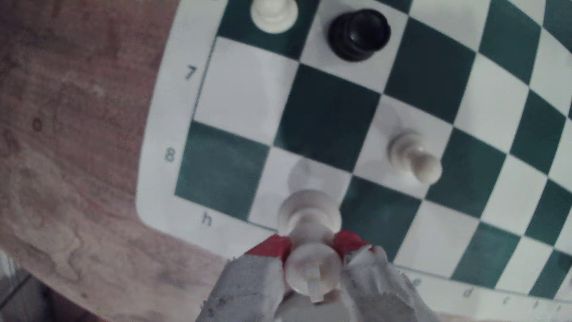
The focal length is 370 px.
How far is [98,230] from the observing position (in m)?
0.178

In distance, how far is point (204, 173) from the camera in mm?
166

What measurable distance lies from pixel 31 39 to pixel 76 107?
62mm

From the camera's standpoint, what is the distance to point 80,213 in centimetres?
17.5

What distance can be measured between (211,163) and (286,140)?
1.42 inches

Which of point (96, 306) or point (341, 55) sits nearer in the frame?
point (341, 55)

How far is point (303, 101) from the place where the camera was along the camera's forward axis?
156 mm

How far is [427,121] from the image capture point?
0.159 m

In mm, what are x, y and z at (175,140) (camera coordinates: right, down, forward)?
(-58, -13, 161)

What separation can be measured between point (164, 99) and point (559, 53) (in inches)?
8.34

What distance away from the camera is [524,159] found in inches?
6.48

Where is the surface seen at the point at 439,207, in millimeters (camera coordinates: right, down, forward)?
(69, 20, 172)

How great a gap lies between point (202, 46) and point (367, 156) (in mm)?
89

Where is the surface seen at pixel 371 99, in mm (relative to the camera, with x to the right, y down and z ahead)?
(31, -30, 156)

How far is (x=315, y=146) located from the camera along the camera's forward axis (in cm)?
16.2

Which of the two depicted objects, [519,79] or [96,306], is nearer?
[519,79]

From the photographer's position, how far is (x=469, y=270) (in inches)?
7.30

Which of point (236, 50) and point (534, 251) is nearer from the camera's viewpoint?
point (236, 50)

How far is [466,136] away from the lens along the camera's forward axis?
0.528 feet

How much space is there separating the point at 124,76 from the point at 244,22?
63mm

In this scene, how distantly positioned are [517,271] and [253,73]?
0.640 ft
